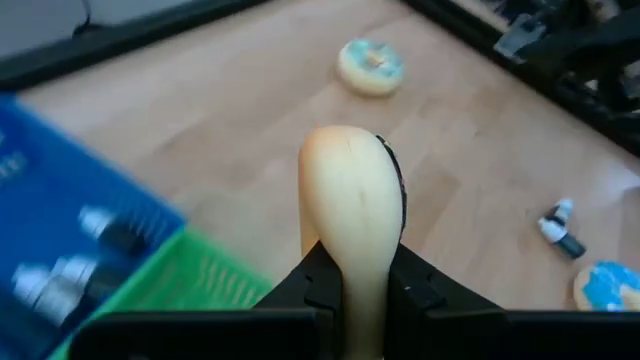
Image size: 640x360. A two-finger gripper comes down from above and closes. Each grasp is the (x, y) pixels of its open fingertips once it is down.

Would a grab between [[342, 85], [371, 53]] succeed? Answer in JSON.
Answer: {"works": true}

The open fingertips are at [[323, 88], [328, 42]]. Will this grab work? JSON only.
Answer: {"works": false, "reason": "misses"}

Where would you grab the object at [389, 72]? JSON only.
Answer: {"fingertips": [[334, 58], [399, 89]]}

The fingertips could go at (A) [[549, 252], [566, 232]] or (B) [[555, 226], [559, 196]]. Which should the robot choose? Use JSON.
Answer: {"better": "A", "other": "finger_hits_object"}

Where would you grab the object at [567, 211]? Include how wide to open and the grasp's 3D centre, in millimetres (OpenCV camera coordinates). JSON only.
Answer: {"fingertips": [[542, 202], [569, 221]], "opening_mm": 36, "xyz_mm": [265, 32, 365]}

